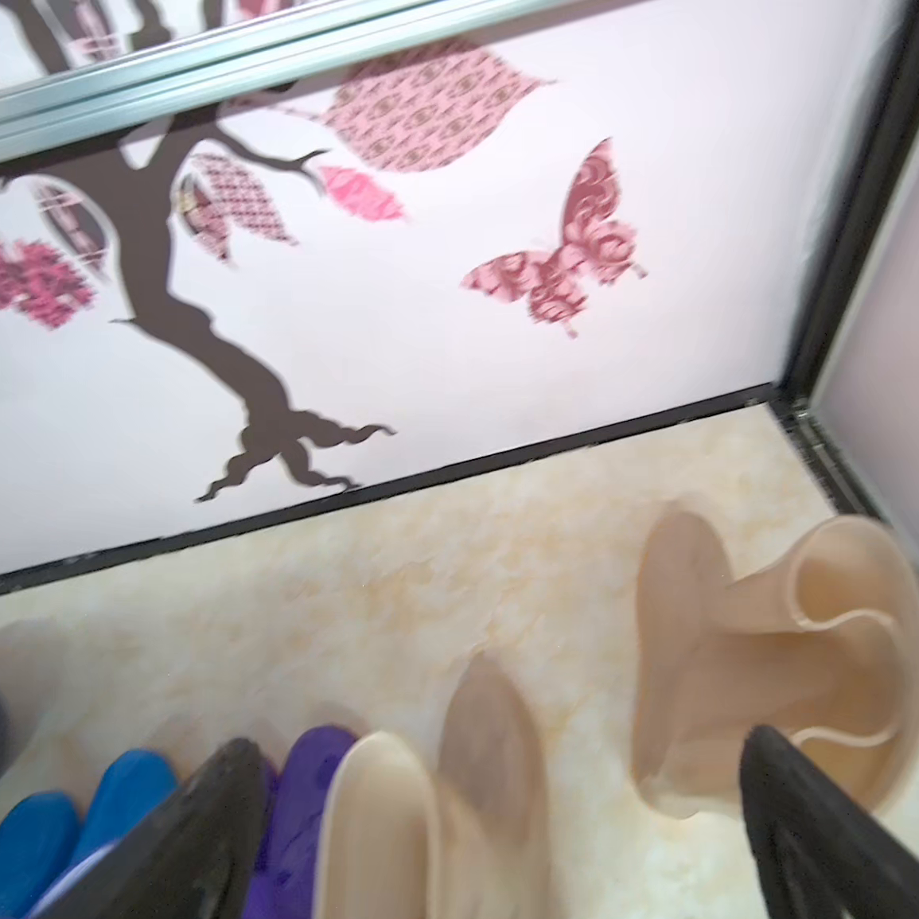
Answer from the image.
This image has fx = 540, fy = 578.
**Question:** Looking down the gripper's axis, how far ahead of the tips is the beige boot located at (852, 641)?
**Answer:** about 4.8 inches

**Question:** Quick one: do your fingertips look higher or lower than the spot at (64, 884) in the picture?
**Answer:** higher

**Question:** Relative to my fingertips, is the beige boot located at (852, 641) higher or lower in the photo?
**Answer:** higher

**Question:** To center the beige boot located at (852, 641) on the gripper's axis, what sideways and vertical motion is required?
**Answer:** right: 6.3 inches, then down: 3.6 inches

